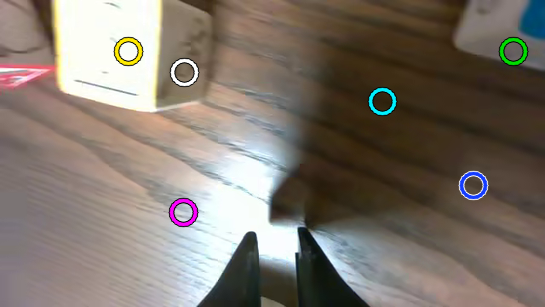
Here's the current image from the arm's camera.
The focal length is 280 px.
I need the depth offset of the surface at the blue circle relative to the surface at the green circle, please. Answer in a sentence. My estimate is 2.2 cm.
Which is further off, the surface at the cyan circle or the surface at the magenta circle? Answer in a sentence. The farther one is the surface at the magenta circle.
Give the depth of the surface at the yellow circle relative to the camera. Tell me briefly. Roughly 6.9 cm.
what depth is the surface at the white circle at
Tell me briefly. About 8.2 cm from the camera.
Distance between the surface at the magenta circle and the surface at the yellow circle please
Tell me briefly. About 6.9 cm, straight-line.
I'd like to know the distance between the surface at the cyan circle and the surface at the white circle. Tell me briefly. Straight line: 6.1 cm.
